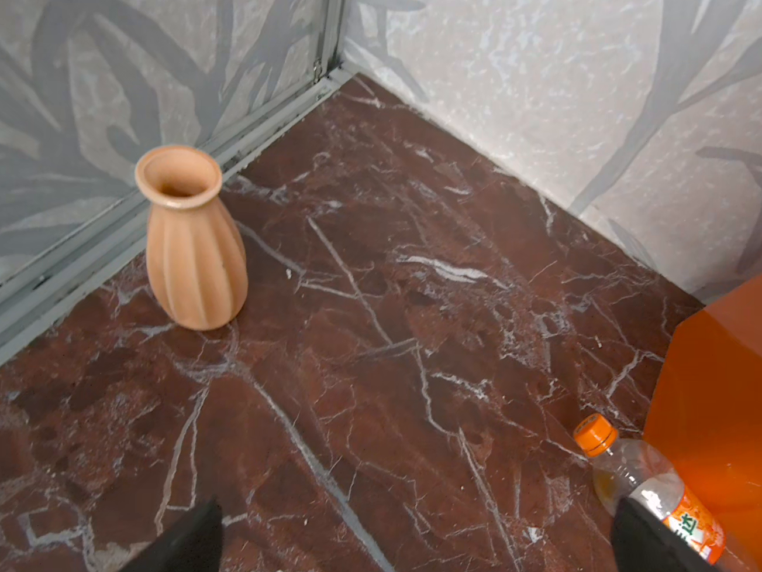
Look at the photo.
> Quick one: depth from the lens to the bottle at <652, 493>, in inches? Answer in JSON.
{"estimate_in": 11.6}
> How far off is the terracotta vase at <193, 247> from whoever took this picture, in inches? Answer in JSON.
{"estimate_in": 8.7}
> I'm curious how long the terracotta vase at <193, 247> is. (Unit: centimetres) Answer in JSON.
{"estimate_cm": 11.9}
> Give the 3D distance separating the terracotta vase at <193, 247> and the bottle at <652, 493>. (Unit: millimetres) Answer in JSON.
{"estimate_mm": 352}
